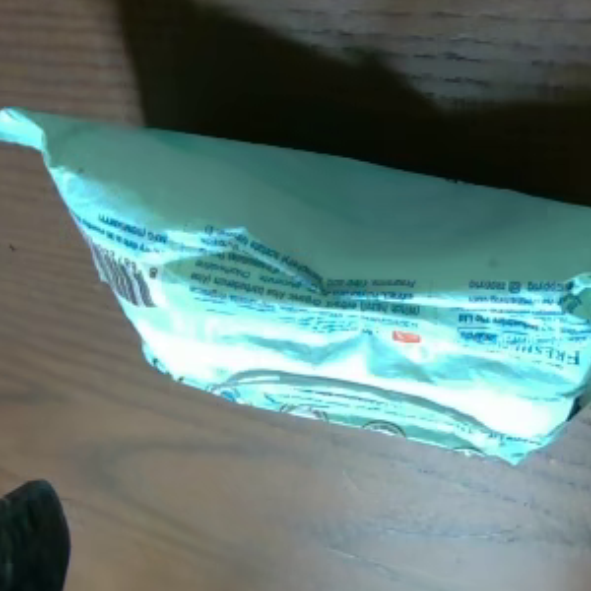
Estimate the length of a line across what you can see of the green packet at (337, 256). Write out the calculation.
Actual size ≈ 5.7 cm
Opposite edges: (304, 417), (357, 162)
Size in pixels = √((357 - 304)² + (417 - 162)²) = 260 px
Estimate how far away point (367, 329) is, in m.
0.113
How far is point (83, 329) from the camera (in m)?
0.198
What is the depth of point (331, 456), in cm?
19.7
